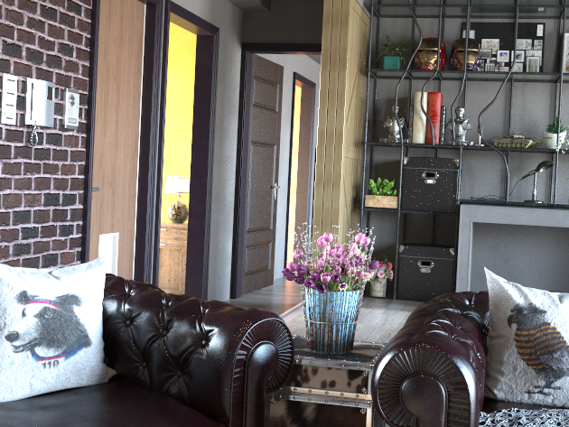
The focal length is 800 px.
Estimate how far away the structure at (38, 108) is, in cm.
448.0
